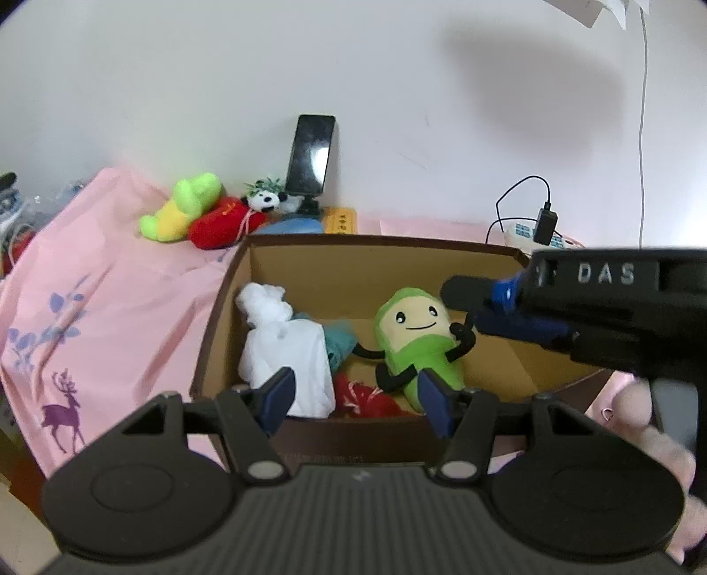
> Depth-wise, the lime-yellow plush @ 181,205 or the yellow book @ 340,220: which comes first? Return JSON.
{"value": "lime-yellow plush"}
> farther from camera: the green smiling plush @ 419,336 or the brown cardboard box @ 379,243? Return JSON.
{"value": "brown cardboard box"}
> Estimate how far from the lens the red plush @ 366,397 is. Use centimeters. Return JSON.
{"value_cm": 24.7}
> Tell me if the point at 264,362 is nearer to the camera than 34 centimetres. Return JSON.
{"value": true}
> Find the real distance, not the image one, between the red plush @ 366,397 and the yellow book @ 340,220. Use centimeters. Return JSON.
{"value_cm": 42.0}
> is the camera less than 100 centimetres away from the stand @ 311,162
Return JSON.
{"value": true}
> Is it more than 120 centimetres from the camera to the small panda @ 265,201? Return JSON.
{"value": false}
